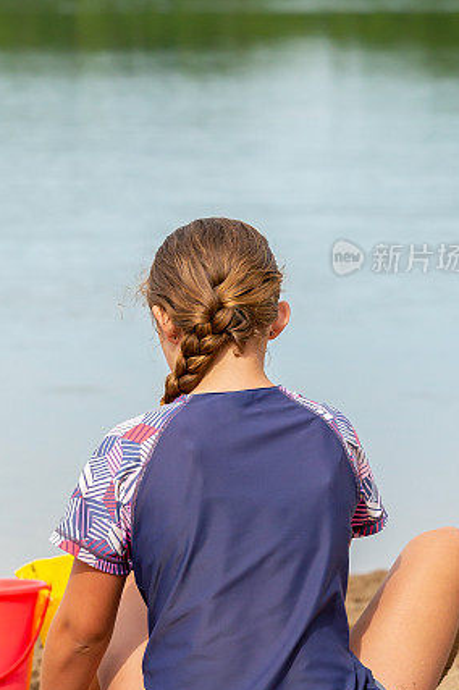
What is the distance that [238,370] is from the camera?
5.48 m

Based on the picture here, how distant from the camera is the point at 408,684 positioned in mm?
5721

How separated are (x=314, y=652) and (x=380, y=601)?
55 centimetres

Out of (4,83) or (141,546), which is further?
(4,83)

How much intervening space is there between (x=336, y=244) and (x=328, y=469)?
13003mm

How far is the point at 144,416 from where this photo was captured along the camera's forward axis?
5.59 metres

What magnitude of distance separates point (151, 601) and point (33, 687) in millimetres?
2629

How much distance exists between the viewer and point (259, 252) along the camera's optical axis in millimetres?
5403

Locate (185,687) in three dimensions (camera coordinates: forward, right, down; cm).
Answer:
(540, -7, 51)

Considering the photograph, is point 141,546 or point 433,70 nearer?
point 141,546

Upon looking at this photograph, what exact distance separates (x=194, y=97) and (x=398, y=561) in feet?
89.2

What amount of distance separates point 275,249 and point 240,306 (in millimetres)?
12392

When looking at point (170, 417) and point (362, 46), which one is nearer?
point (170, 417)

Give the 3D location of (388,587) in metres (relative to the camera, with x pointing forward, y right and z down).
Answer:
(5.89, 0.26, 0.40)

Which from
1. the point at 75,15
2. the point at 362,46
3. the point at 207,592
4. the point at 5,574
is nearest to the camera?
the point at 207,592

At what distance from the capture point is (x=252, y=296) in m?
5.39

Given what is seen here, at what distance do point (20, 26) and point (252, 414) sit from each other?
4720 centimetres

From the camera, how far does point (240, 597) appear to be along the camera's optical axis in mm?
5336

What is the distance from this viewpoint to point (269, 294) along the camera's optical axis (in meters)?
5.41

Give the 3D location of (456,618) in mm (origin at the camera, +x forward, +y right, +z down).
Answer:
(5854, 369, 444)

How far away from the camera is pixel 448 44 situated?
45.4 meters

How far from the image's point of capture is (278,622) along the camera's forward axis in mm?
5335

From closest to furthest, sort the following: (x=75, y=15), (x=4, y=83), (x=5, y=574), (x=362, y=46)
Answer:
1. (x=5, y=574)
2. (x=4, y=83)
3. (x=362, y=46)
4. (x=75, y=15)
